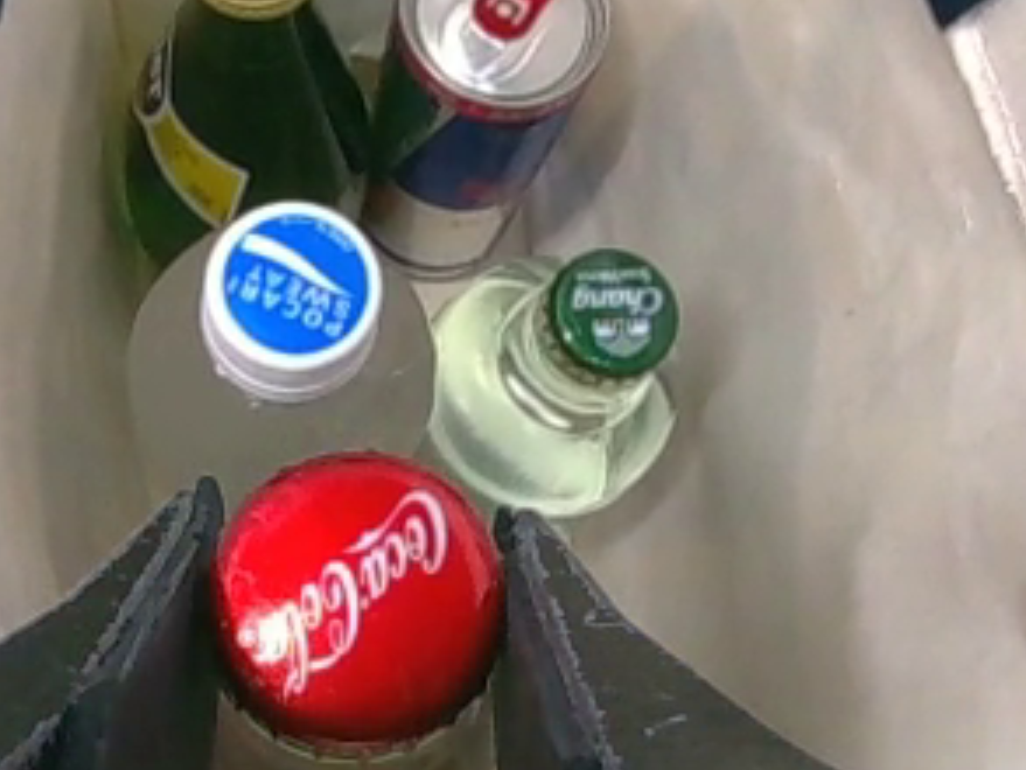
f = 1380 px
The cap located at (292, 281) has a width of 29 mm.
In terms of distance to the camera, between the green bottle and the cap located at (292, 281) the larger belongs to the green bottle.
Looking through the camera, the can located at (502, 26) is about 332 mm away.
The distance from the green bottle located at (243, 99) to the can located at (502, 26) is 67 mm.
